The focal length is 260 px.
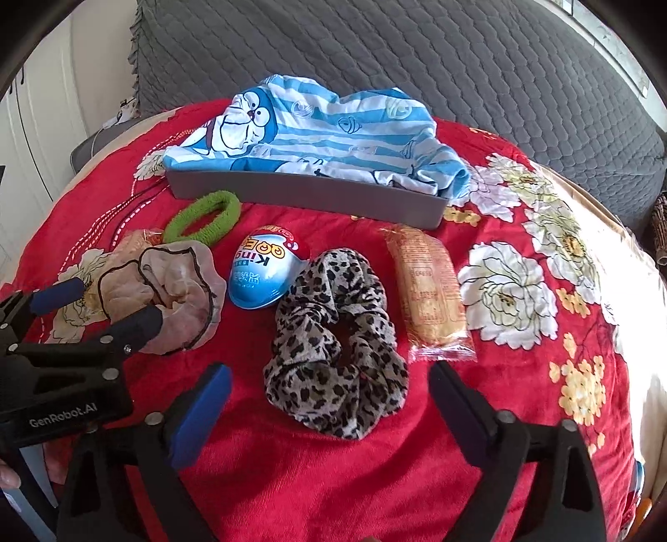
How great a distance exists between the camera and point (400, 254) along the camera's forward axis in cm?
16.9

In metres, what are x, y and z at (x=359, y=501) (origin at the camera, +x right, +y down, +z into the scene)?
(0.015, 0.113, 0.102)

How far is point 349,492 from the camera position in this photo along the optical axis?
10.7 centimetres

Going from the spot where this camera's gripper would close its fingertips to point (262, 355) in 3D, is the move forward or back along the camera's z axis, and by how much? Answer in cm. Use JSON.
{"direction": "forward", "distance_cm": 2.5}

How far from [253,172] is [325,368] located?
188 mm

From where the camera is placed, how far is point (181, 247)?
157 millimetres

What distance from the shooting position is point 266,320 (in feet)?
0.549

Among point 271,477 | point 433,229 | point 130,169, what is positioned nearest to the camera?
point 271,477

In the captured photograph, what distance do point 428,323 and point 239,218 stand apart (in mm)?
185

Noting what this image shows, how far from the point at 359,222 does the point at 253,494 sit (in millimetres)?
222

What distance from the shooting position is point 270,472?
10.4cm

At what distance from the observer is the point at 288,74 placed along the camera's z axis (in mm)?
463

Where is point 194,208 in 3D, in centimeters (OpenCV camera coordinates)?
(-13.7, -8.3, 22.0)

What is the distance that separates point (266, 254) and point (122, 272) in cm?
11.8

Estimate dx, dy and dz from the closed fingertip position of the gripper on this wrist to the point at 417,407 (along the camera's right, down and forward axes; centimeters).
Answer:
(5.0, 3.2, 0.5)

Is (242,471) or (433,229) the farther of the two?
(433,229)

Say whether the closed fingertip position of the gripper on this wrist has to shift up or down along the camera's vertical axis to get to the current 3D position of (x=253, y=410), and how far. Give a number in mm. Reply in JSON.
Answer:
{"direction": "down", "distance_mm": 31}

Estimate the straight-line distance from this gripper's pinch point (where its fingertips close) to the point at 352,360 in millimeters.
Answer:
10

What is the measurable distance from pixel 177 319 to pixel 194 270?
0.034m

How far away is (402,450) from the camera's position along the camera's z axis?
12.0cm

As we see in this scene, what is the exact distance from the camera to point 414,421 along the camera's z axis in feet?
0.426

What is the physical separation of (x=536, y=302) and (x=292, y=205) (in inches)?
9.59

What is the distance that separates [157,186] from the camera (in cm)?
25.8

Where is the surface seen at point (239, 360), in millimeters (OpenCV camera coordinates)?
(-58, 44, 150)

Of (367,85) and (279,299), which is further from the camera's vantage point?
(367,85)

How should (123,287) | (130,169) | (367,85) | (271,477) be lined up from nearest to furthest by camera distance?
(271,477)
(123,287)
(130,169)
(367,85)
